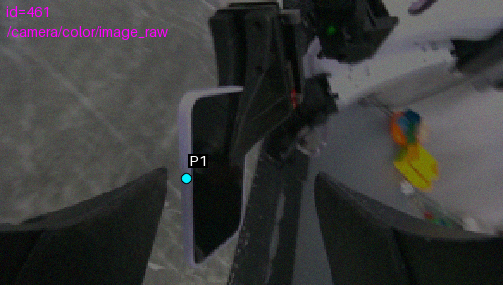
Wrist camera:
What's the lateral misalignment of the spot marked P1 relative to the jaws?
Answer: Left 4.1 cm.
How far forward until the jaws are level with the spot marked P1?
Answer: 1.6 cm.
